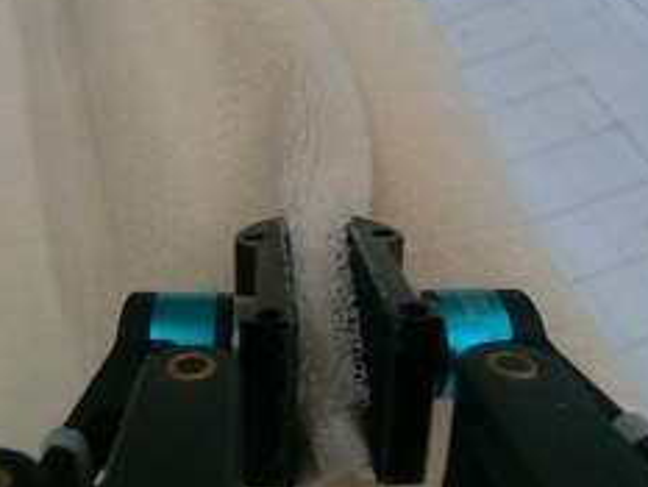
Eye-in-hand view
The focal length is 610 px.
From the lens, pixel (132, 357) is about 3 inches away.
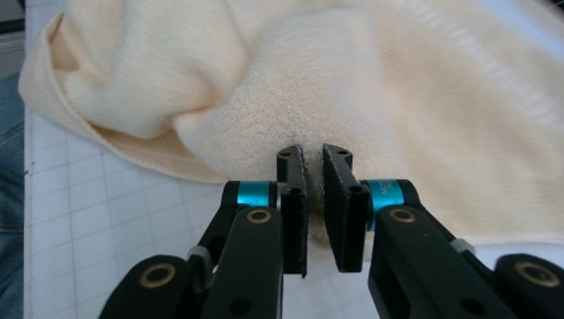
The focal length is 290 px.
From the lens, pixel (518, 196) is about 8 inches away.
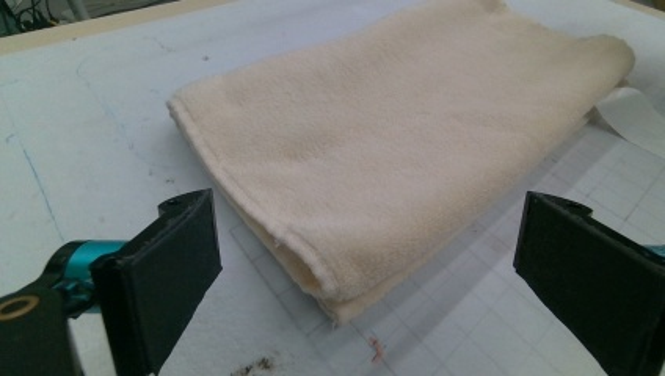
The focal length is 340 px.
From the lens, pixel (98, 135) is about 9 inches away.
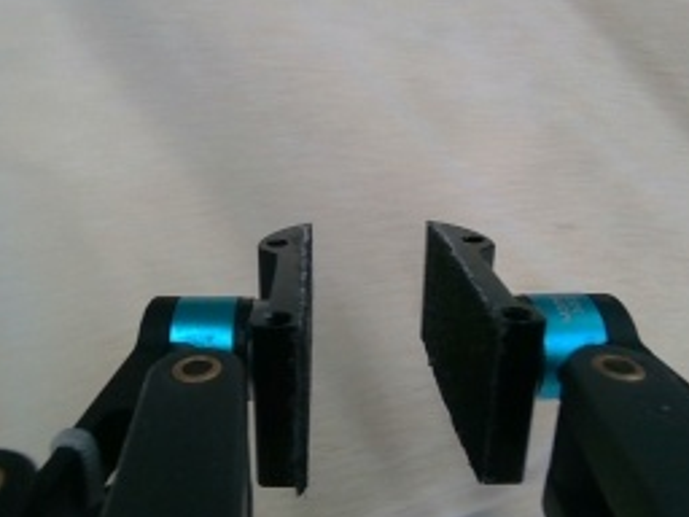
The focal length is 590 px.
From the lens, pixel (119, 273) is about 6 inches away.
